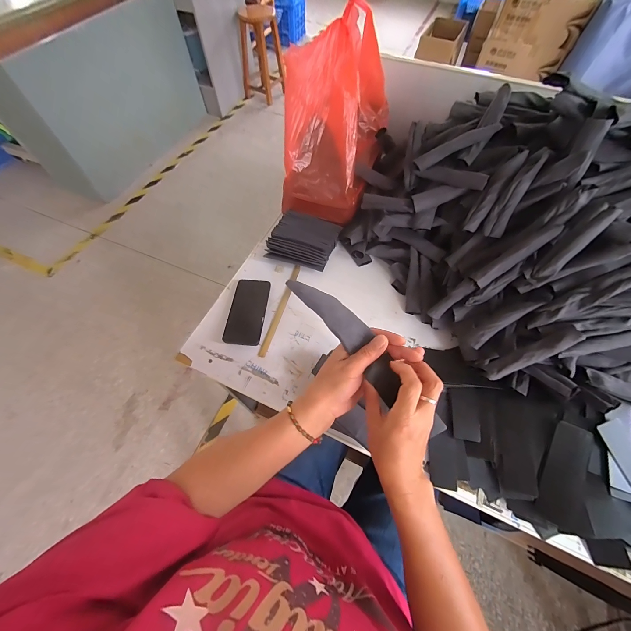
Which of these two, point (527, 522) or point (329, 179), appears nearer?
point (527, 522)

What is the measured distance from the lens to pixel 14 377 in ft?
4.78

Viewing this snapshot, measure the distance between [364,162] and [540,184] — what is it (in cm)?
38.2

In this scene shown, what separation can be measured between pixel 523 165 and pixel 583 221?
135 mm

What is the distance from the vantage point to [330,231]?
2.370ft

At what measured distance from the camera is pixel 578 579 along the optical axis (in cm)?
56.3

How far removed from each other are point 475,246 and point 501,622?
1320 millimetres

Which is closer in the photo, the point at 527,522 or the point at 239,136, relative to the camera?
the point at 527,522

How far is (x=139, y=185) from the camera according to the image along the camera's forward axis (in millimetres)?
2004

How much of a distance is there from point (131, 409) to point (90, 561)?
1.26m

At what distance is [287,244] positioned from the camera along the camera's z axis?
701 millimetres

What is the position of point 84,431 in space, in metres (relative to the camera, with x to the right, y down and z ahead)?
(-1.019, 0.514, 1.235)

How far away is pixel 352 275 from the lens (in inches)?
27.51

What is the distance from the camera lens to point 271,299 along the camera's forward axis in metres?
0.66

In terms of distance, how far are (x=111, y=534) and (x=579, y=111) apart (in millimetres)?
829

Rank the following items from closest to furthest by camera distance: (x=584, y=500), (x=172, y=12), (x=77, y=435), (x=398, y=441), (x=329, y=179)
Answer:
(x=398, y=441) → (x=584, y=500) → (x=329, y=179) → (x=77, y=435) → (x=172, y=12)

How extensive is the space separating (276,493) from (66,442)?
1.27m

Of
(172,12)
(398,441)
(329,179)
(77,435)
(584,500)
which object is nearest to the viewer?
(398,441)

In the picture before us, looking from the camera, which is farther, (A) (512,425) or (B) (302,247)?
(B) (302,247)

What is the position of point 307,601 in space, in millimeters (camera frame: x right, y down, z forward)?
(-7, 250, 244)

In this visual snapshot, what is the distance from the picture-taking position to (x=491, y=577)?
3.365 ft

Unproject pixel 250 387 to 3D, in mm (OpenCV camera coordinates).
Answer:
(-131, 144, 562)

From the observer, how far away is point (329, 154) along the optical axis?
646mm
